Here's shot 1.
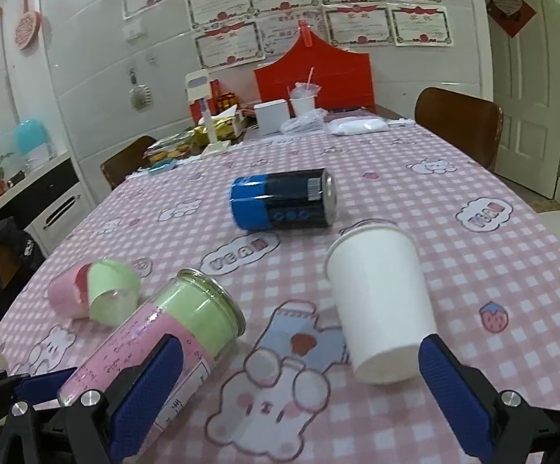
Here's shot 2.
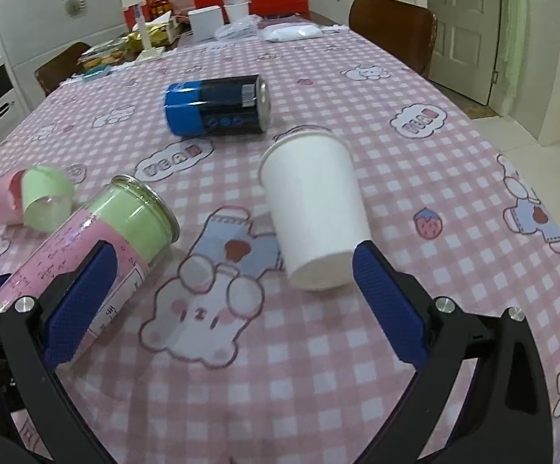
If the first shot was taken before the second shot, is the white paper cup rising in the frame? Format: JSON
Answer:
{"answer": "yes"}
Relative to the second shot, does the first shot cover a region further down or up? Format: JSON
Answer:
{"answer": "up"}
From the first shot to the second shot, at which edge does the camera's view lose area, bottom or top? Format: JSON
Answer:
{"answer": "top"}
